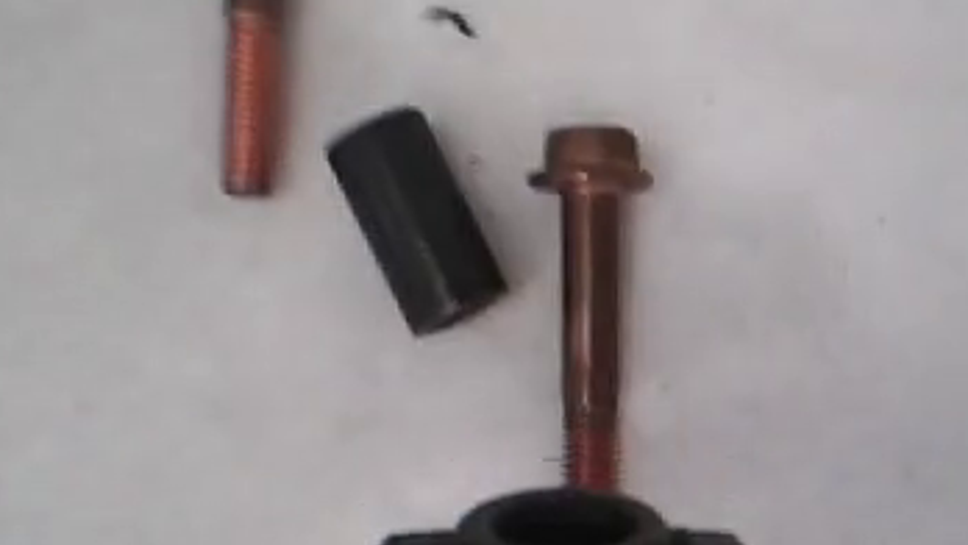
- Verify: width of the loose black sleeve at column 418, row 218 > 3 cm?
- No
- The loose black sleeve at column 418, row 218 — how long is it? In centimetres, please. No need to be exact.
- 3 cm
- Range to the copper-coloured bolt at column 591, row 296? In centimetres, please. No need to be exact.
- 21 cm
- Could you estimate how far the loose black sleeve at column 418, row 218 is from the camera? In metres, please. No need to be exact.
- 0.21 m
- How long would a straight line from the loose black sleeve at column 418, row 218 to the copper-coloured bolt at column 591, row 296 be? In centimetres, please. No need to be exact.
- 3 cm
